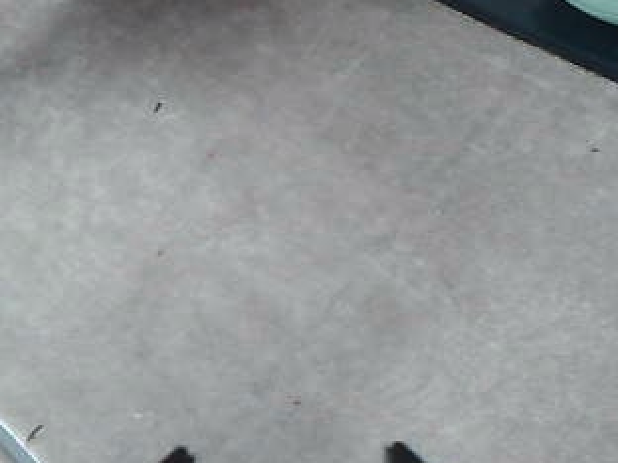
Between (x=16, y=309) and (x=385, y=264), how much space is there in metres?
0.172

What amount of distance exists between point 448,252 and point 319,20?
13.3 centimetres

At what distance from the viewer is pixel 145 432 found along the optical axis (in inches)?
13.68

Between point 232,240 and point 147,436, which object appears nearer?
point 147,436

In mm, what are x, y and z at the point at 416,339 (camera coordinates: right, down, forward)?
(39, 39, 323)

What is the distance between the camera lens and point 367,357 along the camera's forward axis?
1.073 feet

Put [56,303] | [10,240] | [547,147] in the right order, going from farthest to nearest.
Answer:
1. [10,240]
2. [56,303]
3. [547,147]

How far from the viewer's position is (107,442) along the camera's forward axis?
13.84 inches

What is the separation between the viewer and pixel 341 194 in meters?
0.361

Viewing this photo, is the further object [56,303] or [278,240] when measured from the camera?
[56,303]

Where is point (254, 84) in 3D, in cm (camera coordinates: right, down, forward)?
(-2.5, -6.6, 40.3)

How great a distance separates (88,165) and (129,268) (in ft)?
0.210

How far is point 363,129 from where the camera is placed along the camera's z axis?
37.1cm

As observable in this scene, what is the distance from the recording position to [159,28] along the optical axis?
439 mm

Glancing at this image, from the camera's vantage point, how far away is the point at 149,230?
1.275ft

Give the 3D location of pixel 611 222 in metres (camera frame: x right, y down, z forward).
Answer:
(0.106, -0.003, 0.318)

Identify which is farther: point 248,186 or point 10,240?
point 10,240

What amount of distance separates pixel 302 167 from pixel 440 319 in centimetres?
9.2

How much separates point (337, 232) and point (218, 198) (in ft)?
0.194

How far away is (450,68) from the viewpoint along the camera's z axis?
14.52 inches

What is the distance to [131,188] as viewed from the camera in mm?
402

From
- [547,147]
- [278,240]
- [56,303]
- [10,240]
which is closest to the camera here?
[547,147]

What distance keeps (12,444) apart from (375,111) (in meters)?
0.206
